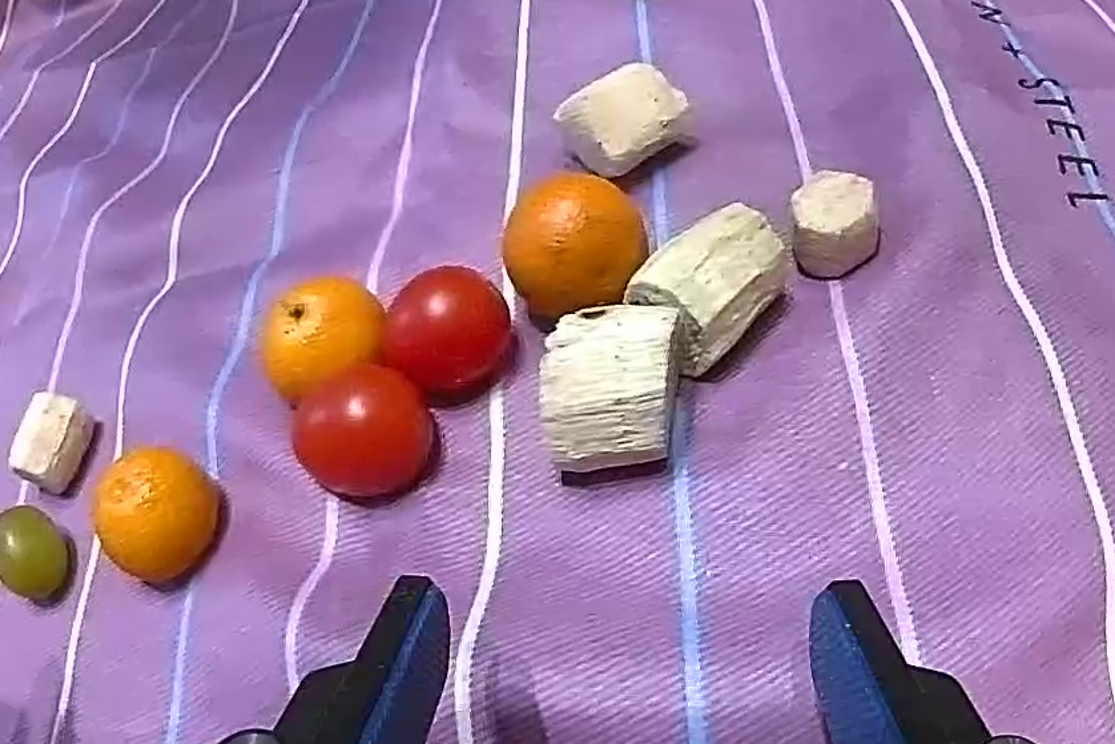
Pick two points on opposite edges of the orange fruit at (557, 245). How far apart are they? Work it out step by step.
Real size ≈ 3.5 cm
Edges: (503, 260), (645, 222)
Apparent size = √((645 − 503)² + (260 − 222)²) = 147 px
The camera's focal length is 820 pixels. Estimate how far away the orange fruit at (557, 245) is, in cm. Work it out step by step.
Distance from the camera = focal length × real size / apparent size = 820 × 3.5 / 147 = 19.5 cm
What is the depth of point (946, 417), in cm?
17.5
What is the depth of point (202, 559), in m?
0.187
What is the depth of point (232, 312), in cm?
23.2
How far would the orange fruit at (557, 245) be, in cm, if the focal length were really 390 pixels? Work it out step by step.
Distance from the camera = focal length × real size / apparent size = 390 × 3.5 / 147 = 9.3 cm
